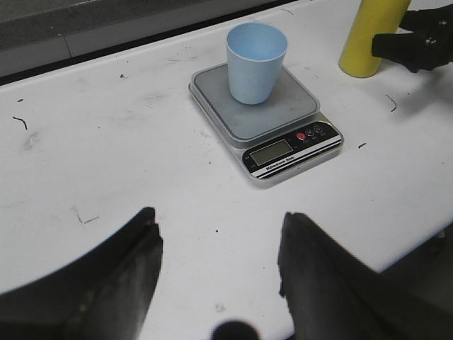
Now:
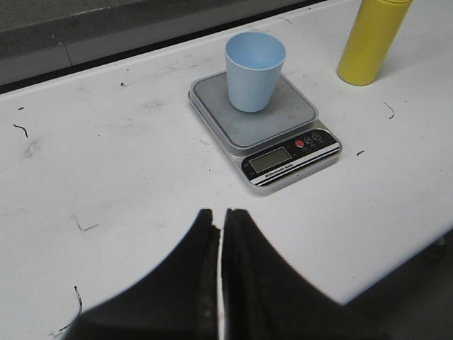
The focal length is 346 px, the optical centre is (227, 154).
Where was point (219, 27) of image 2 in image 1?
[220, 19]
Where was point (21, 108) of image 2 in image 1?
[20, 100]
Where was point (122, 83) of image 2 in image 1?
[121, 75]
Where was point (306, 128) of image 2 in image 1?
[307, 120]
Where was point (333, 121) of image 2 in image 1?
[335, 113]
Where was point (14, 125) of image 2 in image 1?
[13, 117]
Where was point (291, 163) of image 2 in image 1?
[292, 156]
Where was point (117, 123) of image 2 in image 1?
[117, 115]
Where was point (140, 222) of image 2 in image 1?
hidden
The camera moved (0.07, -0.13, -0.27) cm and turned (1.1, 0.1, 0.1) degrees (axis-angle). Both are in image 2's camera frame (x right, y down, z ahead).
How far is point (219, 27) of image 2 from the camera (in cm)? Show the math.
Match in image 1: (220, 19)
Lens distortion: small
Without the rotation = (220, 19) rotated by (-1.1, -0.1, -0.1) degrees = (219, 27)
Shift in x = 219 - 219 = 0 px, too small to triangulate
Depth by eye ≈ 66.3 cm
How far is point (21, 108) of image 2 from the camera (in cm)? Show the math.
Match in image 1: (20, 100)
Lens distortion: small
Without the rotation = (20, 100) rotated by (-1.1, -0.1, -0.1) degrees = (20, 107)
Shift in x = 20 - 21 = -1 px, too small to triangulate
Depth by eye ≈ 50.7 cm
